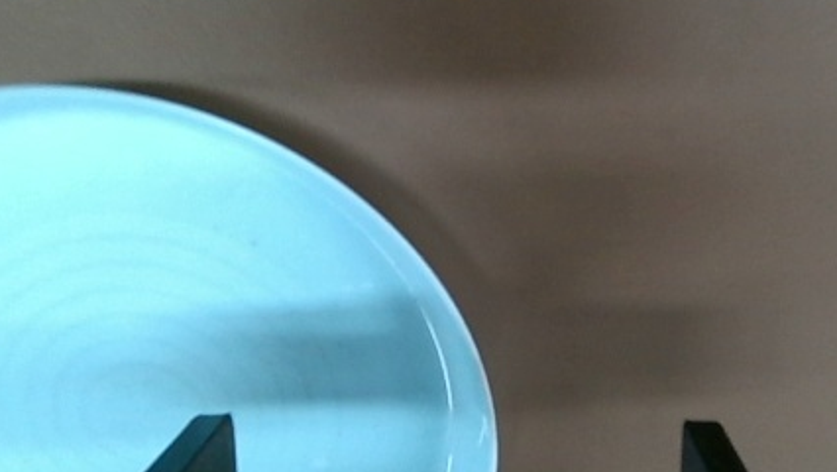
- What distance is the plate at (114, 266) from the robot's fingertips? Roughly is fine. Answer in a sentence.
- The plate sits 96 mm from the gripper's fingertips.
